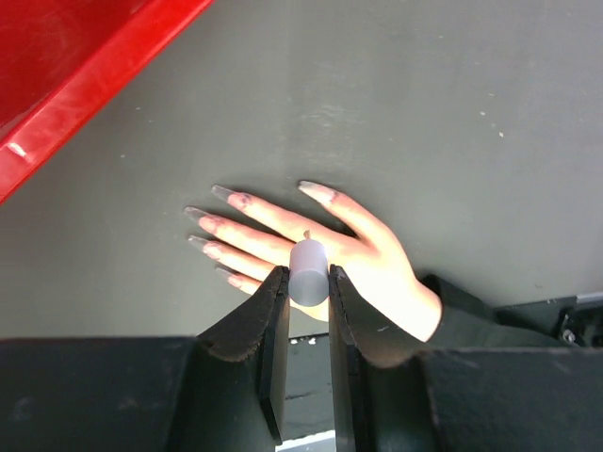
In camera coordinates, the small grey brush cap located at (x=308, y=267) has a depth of thirteen centimetres.
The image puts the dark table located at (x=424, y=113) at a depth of twenty-seven centimetres.
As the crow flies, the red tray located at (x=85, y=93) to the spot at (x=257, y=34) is twelve centimetres.
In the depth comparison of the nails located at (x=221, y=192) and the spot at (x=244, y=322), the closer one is the spot at (x=244, y=322).
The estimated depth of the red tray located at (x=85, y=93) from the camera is thirteen centimetres.
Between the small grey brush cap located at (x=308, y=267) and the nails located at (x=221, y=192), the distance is twelve centimetres.
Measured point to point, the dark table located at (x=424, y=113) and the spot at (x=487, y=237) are fourteen centimetres apart.
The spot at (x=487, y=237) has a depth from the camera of thirty-four centimetres.
